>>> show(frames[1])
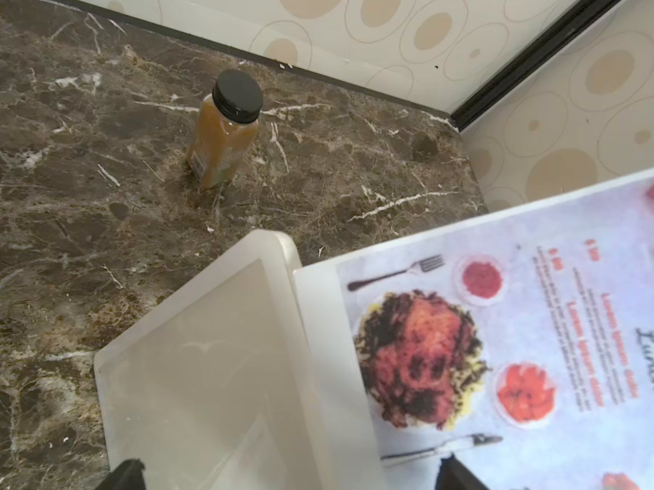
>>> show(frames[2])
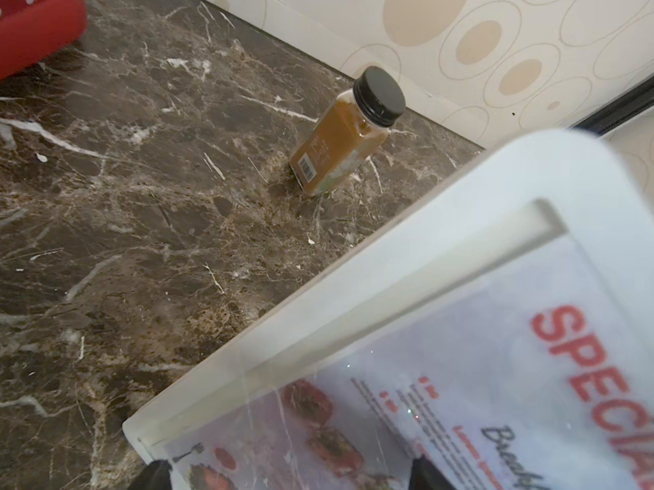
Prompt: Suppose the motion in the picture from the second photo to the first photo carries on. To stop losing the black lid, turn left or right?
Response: left

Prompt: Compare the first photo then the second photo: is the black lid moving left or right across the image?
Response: right

